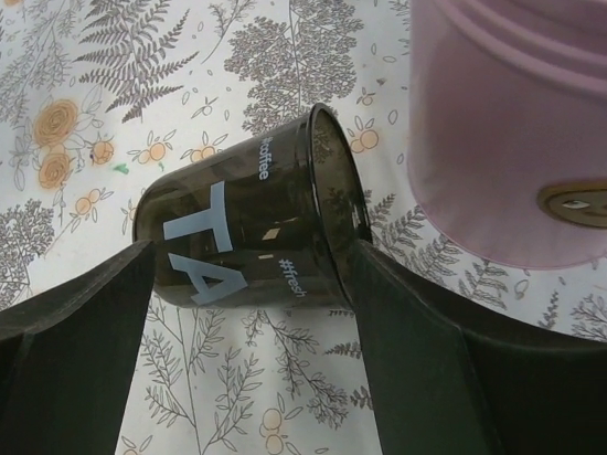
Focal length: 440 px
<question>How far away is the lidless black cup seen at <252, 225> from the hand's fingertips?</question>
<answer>9 millimeters.</answer>
